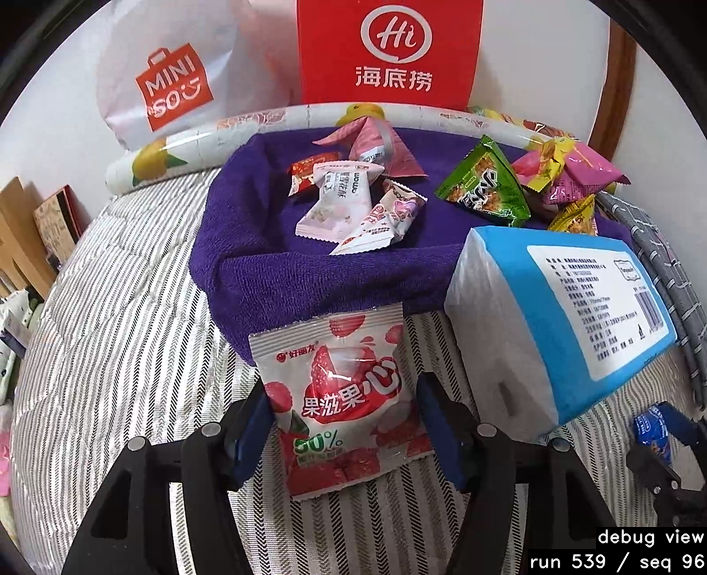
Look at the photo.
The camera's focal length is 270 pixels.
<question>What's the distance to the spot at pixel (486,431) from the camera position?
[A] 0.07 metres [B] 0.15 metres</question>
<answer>[A] 0.07 metres</answer>
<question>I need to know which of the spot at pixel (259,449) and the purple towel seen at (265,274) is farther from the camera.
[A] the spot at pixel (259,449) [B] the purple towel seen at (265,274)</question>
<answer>[B] the purple towel seen at (265,274)</answer>
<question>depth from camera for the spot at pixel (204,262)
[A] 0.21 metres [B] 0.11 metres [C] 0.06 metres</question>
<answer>[B] 0.11 metres</answer>
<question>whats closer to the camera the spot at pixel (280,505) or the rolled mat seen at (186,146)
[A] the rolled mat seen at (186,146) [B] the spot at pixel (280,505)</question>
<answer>[B] the spot at pixel (280,505)</answer>
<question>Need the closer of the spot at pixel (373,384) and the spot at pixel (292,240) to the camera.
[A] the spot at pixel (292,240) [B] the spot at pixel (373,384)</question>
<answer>[B] the spot at pixel (373,384)</answer>
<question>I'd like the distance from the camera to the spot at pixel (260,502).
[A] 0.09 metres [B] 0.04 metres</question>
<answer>[A] 0.09 metres</answer>
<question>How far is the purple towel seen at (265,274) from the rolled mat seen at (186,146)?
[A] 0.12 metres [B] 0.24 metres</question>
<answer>[B] 0.24 metres</answer>
